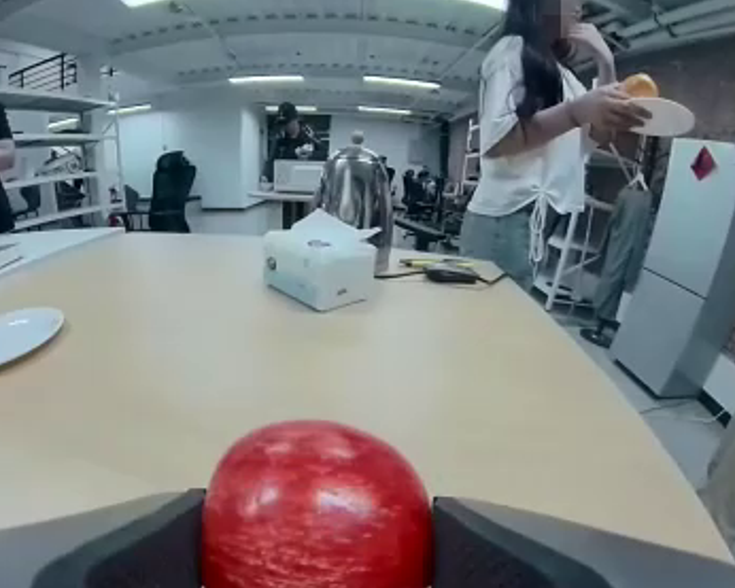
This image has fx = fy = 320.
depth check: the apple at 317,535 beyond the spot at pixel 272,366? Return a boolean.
false
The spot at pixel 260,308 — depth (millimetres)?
around 378 millimetres
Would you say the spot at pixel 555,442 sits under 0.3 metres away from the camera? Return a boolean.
true
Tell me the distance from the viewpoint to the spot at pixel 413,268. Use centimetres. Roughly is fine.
around 60 centimetres
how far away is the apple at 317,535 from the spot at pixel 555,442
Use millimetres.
around 229 millimetres
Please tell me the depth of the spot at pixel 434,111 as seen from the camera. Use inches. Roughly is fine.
around 204 inches
